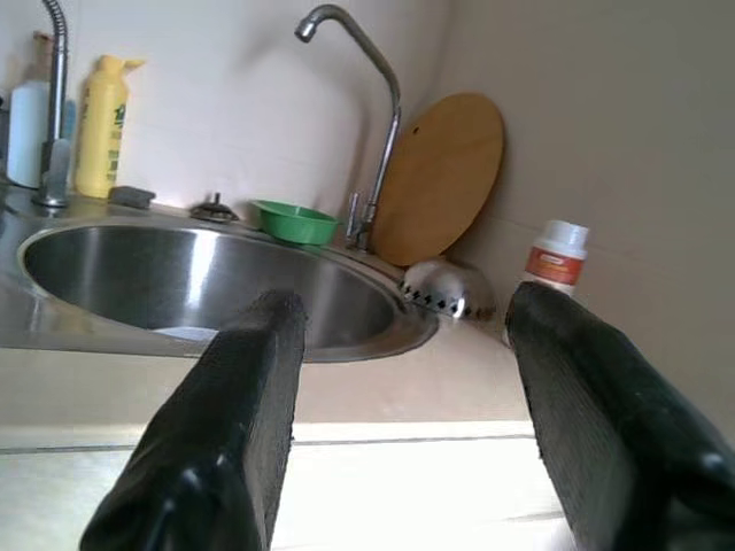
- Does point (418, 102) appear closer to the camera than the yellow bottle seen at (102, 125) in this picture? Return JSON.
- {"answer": false}
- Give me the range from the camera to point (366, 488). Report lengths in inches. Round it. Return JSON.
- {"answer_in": 11}
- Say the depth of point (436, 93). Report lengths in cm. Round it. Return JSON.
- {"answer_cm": 80}
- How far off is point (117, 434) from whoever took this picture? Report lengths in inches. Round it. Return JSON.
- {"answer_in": 8}
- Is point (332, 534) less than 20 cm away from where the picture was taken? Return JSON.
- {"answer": false}
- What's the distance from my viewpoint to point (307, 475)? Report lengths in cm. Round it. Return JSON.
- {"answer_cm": 25}
